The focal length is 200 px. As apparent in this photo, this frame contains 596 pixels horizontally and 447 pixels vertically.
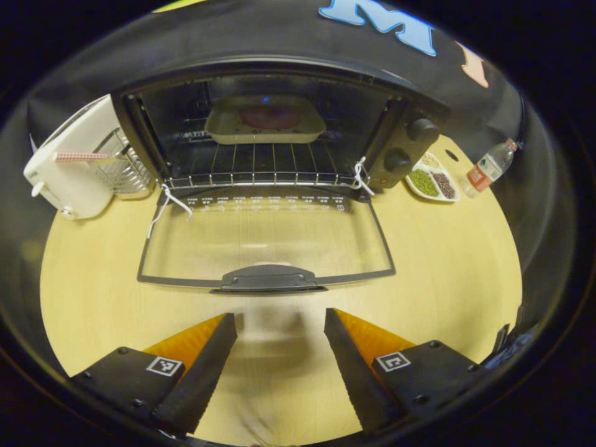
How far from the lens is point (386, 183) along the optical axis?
0.867 ft

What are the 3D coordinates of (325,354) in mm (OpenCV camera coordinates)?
(35, 161, 172)

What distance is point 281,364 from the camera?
160mm

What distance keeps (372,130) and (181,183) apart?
0.240 metres

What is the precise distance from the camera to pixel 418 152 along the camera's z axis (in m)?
0.201

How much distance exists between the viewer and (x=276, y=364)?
0.160m

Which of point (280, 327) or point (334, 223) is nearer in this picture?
point (280, 327)

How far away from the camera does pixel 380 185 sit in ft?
0.878

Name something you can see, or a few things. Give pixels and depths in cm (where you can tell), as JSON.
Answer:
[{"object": "rack", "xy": [254, 167]}, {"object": "stiff handle", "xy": [269, 277], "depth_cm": 19.1}, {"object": "electric oven", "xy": [274, 134]}, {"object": "toaster", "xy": [75, 164]}, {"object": "sectioned dish", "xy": [433, 180], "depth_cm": 33.0}, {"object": "pale wooden table", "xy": [88, 297]}]

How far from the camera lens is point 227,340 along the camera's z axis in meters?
0.111

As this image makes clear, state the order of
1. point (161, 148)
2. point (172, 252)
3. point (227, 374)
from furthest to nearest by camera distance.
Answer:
1. point (172, 252)
2. point (161, 148)
3. point (227, 374)

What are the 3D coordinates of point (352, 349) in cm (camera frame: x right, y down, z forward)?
(3.2, 7.7, 8.4)

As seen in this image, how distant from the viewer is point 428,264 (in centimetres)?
24.7

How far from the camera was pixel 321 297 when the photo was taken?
20.8cm

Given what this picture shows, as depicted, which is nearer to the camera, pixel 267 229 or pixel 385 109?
pixel 385 109

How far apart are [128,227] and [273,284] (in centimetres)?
23.3

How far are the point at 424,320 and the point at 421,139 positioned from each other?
0.844 ft

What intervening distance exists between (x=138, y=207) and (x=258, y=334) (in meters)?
0.265
